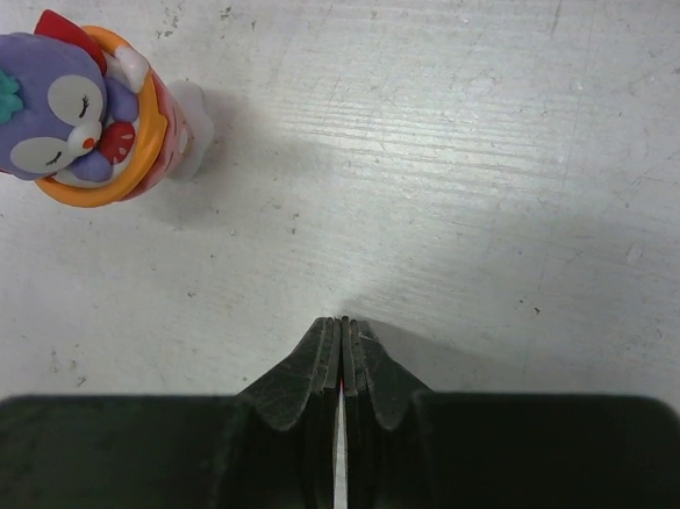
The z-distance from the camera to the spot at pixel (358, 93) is 150 mm.
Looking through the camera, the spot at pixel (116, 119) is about 124 mm away.
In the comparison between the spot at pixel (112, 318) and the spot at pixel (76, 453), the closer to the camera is the spot at pixel (76, 453).
